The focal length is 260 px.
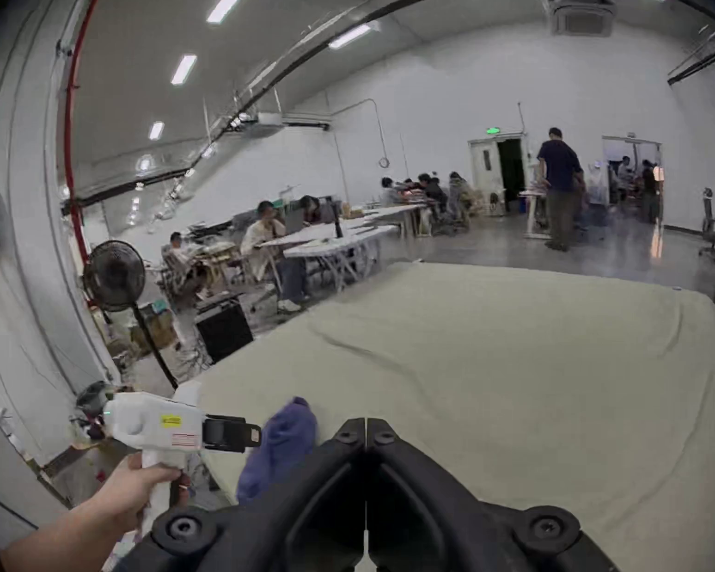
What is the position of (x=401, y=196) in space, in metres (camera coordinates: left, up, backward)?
(-0.855, 1.771, -4.972)

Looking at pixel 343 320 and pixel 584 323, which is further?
pixel 343 320

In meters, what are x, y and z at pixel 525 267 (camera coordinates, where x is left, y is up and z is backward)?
(-1.857, 0.235, -2.534)

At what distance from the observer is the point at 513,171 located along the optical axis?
5.565 m

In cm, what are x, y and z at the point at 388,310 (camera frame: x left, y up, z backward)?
(-12.3, -9.8, -105.1)

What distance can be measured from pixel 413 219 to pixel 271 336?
4.707 meters

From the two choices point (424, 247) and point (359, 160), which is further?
point (359, 160)

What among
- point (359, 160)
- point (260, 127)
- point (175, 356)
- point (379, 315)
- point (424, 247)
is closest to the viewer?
point (379, 315)

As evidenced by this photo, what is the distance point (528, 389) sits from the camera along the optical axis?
1.623 feet

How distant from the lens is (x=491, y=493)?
0.304 m

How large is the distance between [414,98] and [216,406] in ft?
27.017

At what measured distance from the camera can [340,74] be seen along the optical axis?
6848 mm

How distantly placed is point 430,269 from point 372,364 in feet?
2.876

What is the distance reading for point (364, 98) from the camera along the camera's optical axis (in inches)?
279.90

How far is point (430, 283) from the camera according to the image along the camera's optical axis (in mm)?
1253

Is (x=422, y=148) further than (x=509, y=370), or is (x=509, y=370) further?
(x=422, y=148)

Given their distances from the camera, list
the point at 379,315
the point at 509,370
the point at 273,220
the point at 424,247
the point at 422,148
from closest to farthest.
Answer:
1. the point at 509,370
2. the point at 379,315
3. the point at 273,220
4. the point at 424,247
5. the point at 422,148

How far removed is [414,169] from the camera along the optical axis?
714.6cm

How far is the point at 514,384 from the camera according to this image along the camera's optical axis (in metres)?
0.526

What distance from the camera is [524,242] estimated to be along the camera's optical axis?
3.478 meters

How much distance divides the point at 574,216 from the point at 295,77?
821.8 cm

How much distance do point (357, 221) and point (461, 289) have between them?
1367 millimetres

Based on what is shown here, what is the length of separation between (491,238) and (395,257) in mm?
1726
